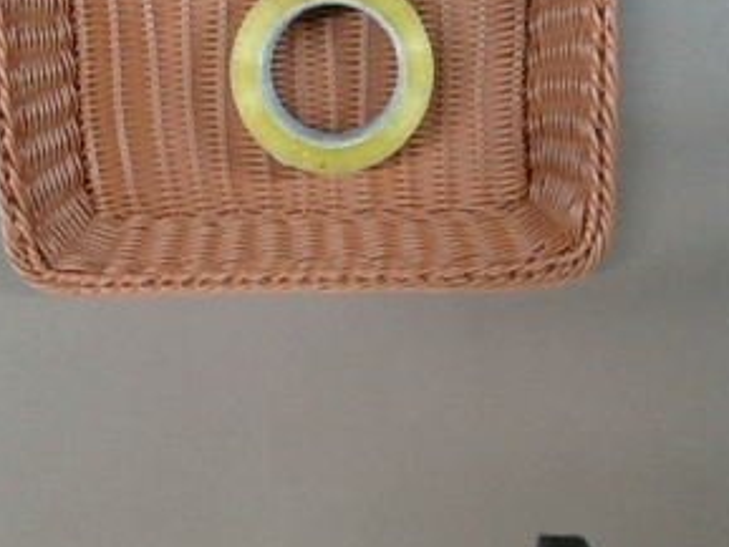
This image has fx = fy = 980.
Operator: How far back from the lens is the basket at (26, 86)? Answer in inches.
Robot: 21.7 inches
Operator: In this picture, how far from the camera is the point at (513, 326)? Answer in inches.
Robot: 24.8 inches
Operator: Where along the depth axis is the point at (271, 81), counting from the camera? Answer in inches.
Robot: 22.3 inches
Operator: How far into the scene is the point at (99, 447), counting from the camera? Answer in inches.
Robot: 25.3 inches
